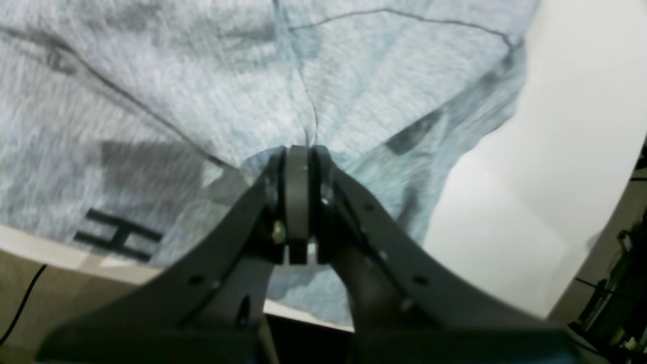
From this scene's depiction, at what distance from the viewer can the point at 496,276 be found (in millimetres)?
279

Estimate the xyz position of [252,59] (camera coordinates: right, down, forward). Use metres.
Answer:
(-0.034, -0.058, 0.131)

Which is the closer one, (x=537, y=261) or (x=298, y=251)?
(x=298, y=251)

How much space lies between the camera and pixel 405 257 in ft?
0.21

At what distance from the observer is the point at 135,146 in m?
0.13

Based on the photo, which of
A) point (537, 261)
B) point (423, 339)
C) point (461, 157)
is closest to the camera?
point (423, 339)

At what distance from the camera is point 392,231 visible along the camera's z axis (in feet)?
0.24

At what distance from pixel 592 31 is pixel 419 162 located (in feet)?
0.63

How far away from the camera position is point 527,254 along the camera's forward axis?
0.932ft

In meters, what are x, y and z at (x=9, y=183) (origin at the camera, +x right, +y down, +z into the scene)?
(-0.142, 0.000, 0.123)

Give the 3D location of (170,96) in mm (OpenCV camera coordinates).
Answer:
(-70, -39, 127)

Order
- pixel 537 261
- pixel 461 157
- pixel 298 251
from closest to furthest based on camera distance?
pixel 298 251 < pixel 461 157 < pixel 537 261

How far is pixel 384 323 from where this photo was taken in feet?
0.21

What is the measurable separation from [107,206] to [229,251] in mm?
106

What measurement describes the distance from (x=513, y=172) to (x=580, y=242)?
0.17 m

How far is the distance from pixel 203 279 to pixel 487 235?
262 millimetres

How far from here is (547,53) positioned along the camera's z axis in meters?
0.21

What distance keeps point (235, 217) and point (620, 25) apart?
34.1cm

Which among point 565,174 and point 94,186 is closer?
point 94,186

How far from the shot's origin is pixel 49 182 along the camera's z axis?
0.13 m

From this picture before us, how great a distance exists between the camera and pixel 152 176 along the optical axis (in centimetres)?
13.5

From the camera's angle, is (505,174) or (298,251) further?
(505,174)
